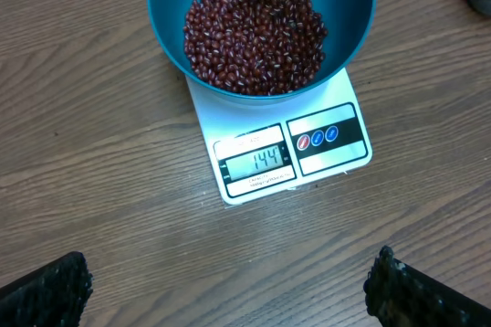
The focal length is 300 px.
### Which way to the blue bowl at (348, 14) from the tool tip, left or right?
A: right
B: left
A: right

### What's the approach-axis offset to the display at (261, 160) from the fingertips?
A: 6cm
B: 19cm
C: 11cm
B: 19cm

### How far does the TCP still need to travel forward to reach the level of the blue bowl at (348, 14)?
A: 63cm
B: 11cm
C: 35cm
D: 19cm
D: 19cm

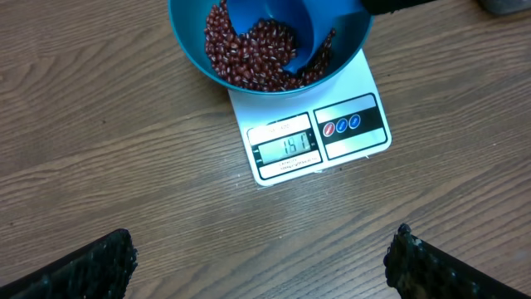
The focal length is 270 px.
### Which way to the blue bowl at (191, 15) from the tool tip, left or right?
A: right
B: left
B: left

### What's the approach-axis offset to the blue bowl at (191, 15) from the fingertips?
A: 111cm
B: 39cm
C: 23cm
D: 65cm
C: 23cm

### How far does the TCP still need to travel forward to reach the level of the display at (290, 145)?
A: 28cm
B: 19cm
B: 19cm

